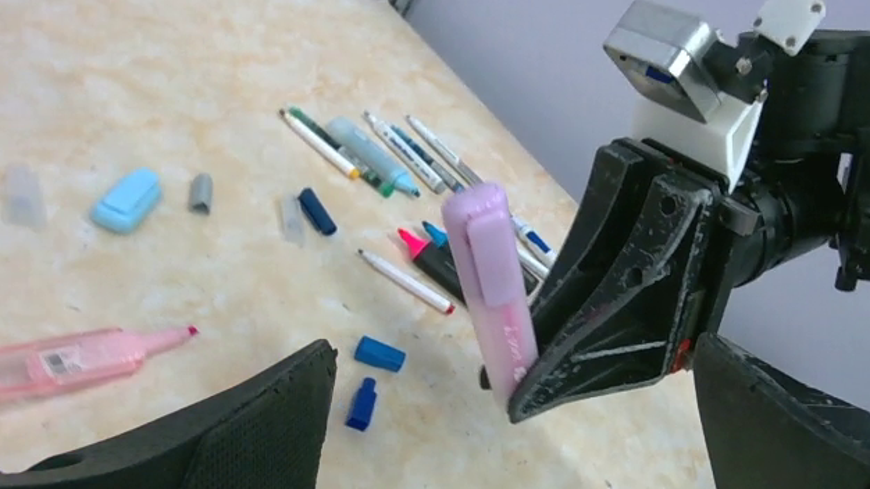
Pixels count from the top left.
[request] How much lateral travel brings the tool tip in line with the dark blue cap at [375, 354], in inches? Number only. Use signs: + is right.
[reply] -3.7
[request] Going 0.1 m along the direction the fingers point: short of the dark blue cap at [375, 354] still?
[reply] yes
